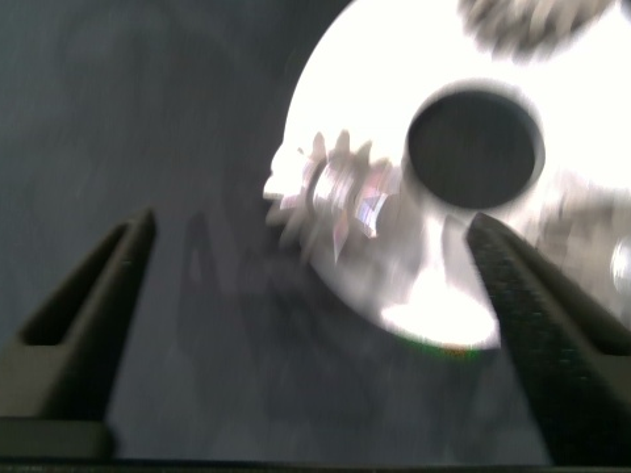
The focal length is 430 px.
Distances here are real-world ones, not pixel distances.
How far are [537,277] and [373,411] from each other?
99mm

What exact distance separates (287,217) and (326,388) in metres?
0.071

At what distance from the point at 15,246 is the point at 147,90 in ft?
0.280

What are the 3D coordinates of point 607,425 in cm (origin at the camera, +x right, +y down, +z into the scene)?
(4.8, 3.1, 7.5)

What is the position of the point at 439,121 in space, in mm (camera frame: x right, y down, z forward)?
(46, -43, 166)

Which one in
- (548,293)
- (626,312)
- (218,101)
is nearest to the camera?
(548,293)

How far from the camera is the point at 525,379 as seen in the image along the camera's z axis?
98 mm

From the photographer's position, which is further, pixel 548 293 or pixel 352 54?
pixel 352 54

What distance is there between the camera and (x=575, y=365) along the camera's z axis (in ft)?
0.270

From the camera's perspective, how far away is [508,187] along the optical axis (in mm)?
168

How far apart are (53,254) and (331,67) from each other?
13.4cm

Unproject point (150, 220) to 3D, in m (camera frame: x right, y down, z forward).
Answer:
(-0.045, -0.004, 0.112)

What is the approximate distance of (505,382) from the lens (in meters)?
0.174

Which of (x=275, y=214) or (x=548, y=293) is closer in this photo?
(x=548, y=293)

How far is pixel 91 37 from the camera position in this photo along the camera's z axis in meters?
0.161

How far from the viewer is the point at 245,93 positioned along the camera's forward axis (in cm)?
16.4

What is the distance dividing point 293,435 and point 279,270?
0.225 feet

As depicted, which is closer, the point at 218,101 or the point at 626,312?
the point at 626,312

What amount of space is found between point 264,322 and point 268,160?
6.4cm

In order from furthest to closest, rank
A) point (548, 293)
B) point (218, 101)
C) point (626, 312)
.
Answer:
1. point (218, 101)
2. point (626, 312)
3. point (548, 293)

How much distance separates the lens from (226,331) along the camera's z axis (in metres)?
0.170

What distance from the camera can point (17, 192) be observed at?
164mm

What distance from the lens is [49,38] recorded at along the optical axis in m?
0.160
